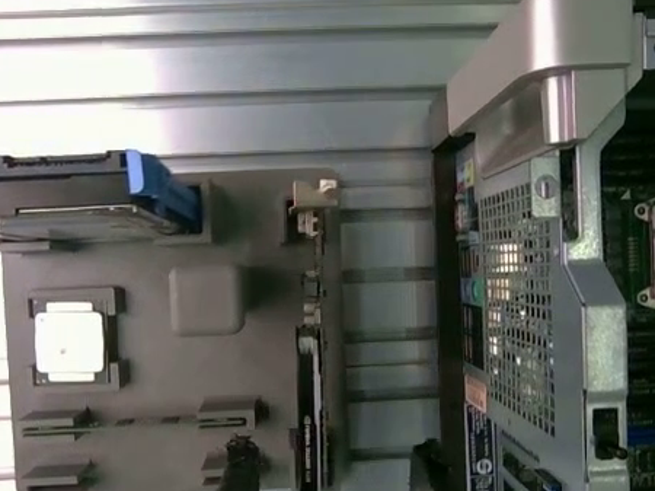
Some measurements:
What is the distance between the spot at pixel (69, 303) and the spot at pixel (268, 166), measured point to point? Give it in m.
=> 0.153 m.
what's the real distance the spot at pixel (48, 408) to the spot at pixel (159, 459)
Give it in m.
=> 0.078 m.
Going by depth from the camera, is the spot at pixel (69, 303) the nearer one relative to the spot at pixel (580, 40)? (yes/no)
=> No.
In this picture, how far from the camera is the spot at pixel (251, 3)? Give it in m.
=> 0.384 m.
